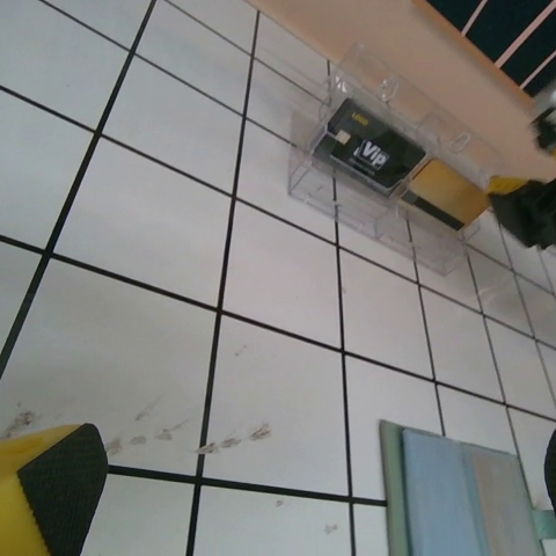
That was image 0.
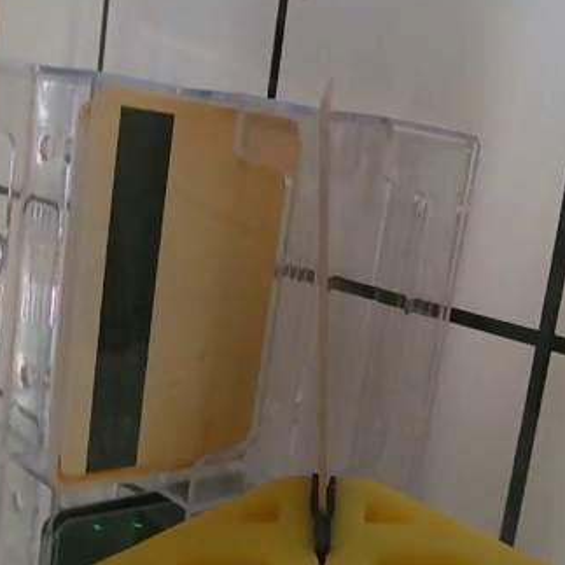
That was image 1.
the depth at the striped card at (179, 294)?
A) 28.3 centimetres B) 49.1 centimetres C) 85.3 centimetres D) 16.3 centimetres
D)
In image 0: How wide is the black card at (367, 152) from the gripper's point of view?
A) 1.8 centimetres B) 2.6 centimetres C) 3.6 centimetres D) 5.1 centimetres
D)
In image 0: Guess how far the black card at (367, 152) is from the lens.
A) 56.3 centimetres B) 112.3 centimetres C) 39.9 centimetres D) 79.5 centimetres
C)
